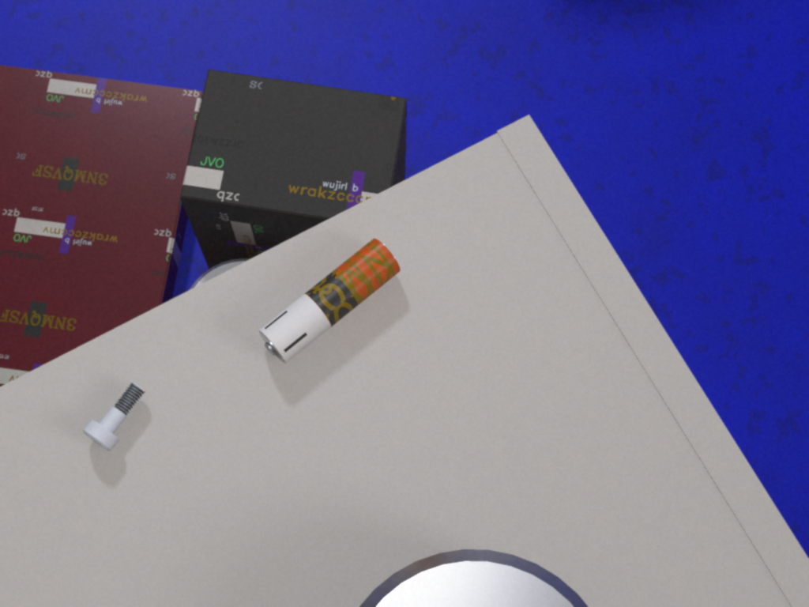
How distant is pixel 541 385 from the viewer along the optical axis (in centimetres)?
46.1

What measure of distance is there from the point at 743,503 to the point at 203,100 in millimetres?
319

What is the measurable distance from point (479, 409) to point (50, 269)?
390mm

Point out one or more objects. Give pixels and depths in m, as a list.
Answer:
- bolt [113,419]: 0.448 m

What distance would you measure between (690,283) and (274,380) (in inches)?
15.86

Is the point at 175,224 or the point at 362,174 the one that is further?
the point at 175,224

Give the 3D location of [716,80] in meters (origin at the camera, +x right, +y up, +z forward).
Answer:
(0.189, 0.135, 0.842)

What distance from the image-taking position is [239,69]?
0.841m

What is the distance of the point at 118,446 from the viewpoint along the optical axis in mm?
454

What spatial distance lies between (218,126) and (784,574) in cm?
32.8

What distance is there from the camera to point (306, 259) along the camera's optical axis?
18.65 inches

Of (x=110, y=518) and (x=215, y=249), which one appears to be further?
(x=215, y=249)

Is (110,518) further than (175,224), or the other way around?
(175,224)

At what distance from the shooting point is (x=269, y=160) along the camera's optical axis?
24.84 inches

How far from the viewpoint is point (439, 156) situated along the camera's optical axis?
2.709 feet

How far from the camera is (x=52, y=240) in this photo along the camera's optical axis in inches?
30.71

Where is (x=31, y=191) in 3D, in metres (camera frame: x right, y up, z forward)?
(-0.212, 0.064, 0.789)

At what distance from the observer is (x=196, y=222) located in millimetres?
656
